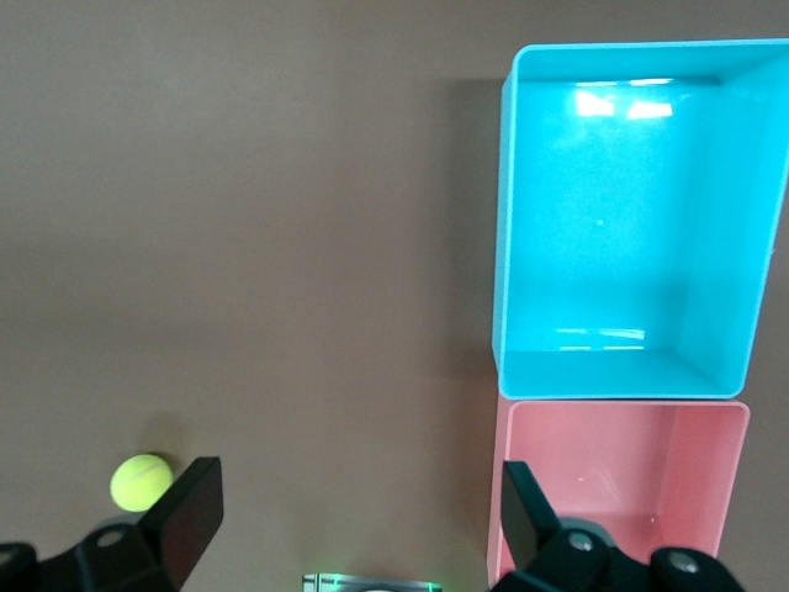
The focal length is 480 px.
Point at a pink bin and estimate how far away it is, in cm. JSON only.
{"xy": [645, 469], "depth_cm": 60.1}
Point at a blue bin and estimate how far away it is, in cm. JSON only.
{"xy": [642, 175], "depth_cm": 50.6}
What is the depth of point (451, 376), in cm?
57.4
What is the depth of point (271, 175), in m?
0.516
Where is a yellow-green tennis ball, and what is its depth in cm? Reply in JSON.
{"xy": [141, 481], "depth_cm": 57.6}
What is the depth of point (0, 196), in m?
0.528
